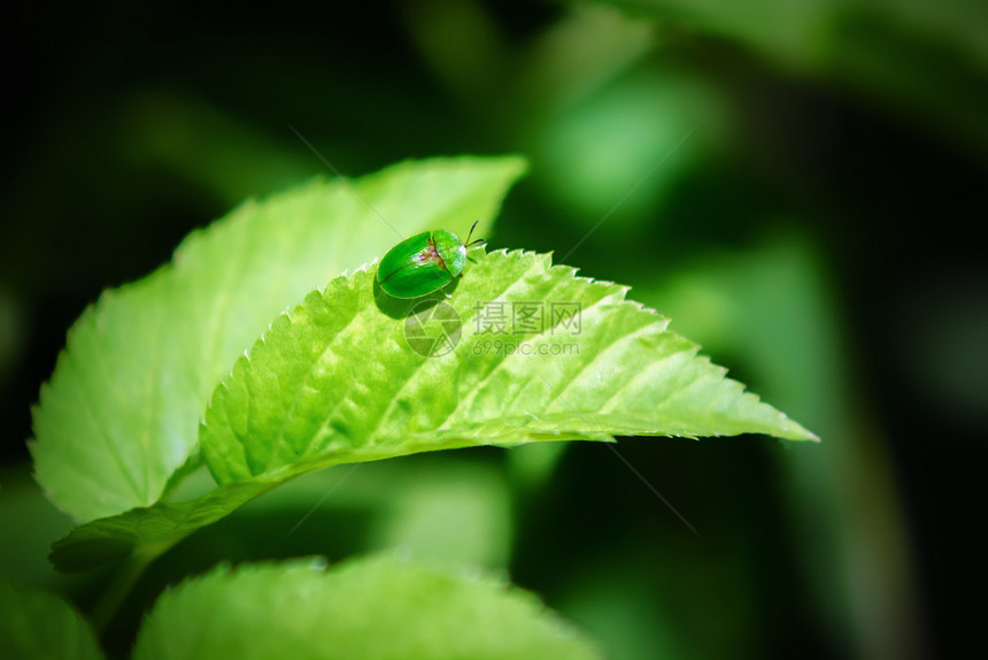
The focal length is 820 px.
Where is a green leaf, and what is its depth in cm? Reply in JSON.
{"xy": [442, 399], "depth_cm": 6.2}
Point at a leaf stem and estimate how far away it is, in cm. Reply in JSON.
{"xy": [125, 582], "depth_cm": 6.5}
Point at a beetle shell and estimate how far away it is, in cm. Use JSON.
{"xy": [422, 263], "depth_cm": 6.9}
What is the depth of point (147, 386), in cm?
7.3
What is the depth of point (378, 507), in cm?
8.9
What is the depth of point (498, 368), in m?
0.063
